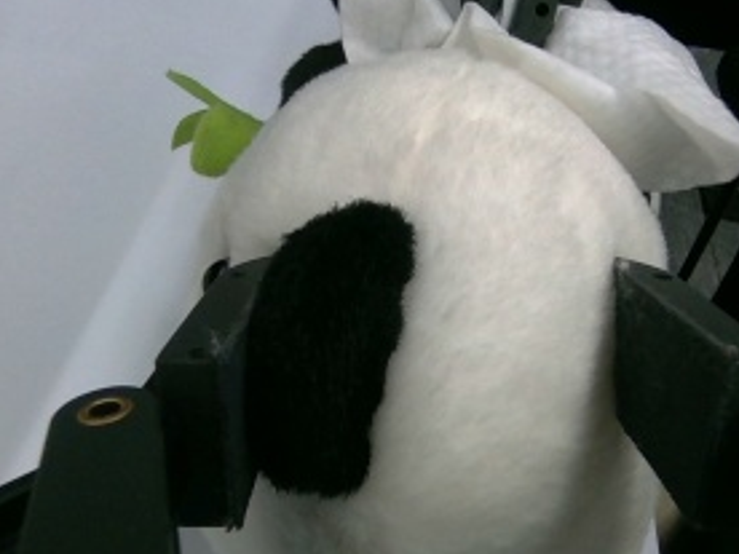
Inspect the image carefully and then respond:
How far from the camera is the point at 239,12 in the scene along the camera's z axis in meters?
0.381

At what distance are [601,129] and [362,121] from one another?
51 millimetres

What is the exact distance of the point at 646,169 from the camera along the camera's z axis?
0.359 ft

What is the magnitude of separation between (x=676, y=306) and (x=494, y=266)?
0.025 meters

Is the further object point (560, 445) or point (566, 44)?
point (566, 44)

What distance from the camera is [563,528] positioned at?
0.281ft

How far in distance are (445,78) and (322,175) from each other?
2.5 cm

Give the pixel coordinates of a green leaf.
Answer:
(215, 140)

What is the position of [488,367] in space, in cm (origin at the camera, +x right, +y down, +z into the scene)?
(1.7, 1.3, 8.3)

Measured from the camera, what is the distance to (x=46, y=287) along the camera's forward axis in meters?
0.258

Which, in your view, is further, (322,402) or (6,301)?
(6,301)

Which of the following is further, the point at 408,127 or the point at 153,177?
the point at 153,177

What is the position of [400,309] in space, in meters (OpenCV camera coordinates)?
(0.005, 0.005, 0.085)

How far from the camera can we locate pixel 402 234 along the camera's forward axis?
0.284 feet

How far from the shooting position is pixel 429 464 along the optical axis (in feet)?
0.266

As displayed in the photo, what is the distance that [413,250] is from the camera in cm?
8.7

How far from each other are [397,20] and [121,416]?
111 mm

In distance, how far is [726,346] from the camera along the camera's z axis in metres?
0.064
